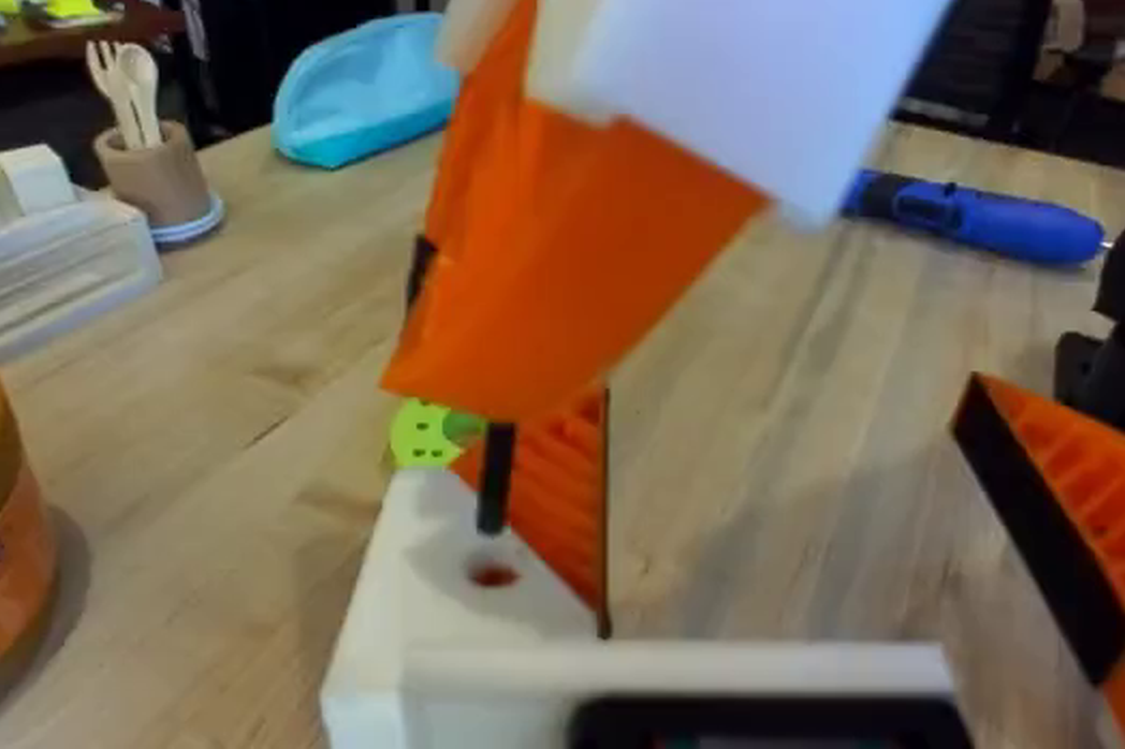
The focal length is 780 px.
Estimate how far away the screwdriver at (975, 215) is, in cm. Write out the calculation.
Physical size ≈ 4.0 cm
Edges: (970, 243), (981, 193)
Size in pixels = √((981 - 970)² + (243 - 193)²) = 51 px
Distance = focal length × physical size / size in pixels = 780 × 4.0 / 51 = 61.2 cm
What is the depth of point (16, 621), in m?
0.28
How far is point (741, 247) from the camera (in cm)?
61.4
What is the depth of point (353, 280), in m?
0.54
